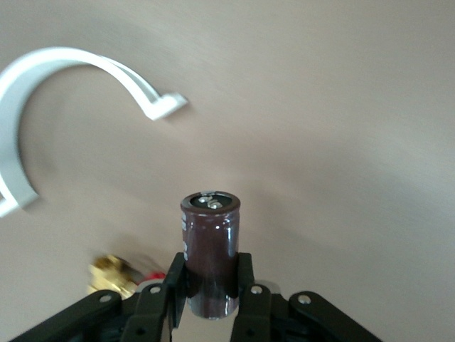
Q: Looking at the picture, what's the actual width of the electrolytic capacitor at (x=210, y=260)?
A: 1.1 inches
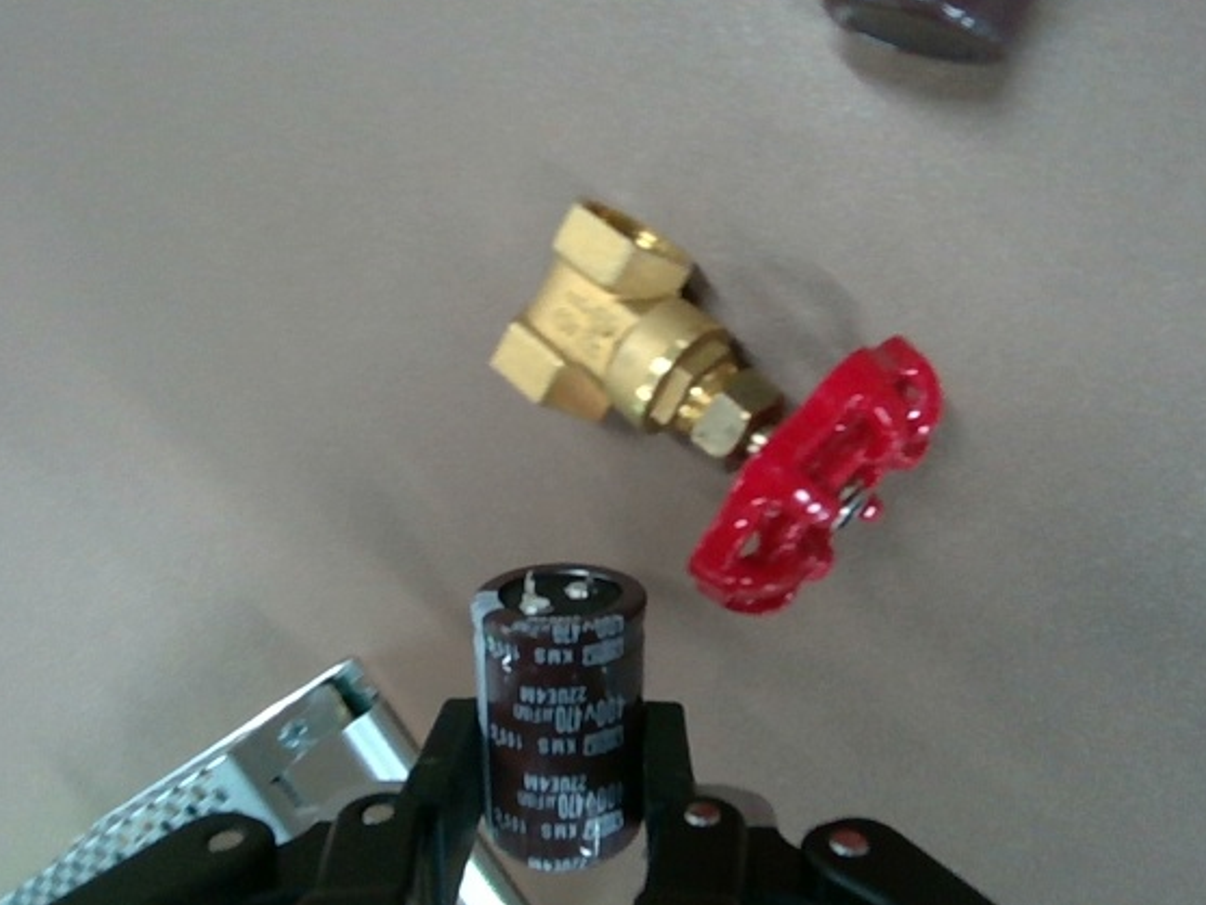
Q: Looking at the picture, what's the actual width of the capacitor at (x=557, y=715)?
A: 1.1 inches
